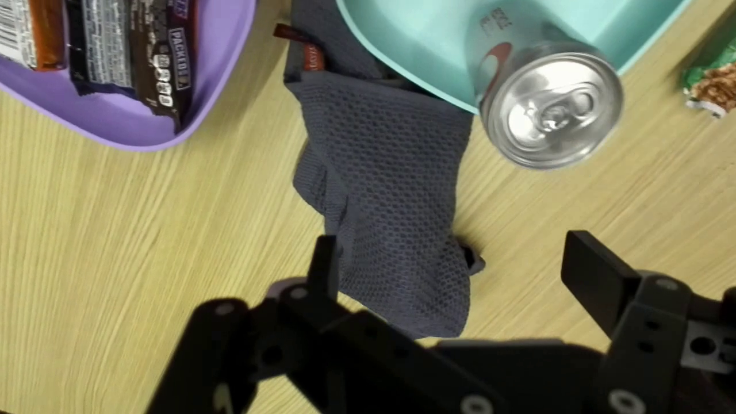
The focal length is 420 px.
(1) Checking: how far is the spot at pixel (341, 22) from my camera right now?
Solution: 25.0 centimetres
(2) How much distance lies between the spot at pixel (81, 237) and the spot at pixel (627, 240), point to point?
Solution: 47.2 centimetres
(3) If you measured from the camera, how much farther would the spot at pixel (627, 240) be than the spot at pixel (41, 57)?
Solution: 7.9 centimetres
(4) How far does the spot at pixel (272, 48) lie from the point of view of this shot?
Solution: 27.8 centimetres
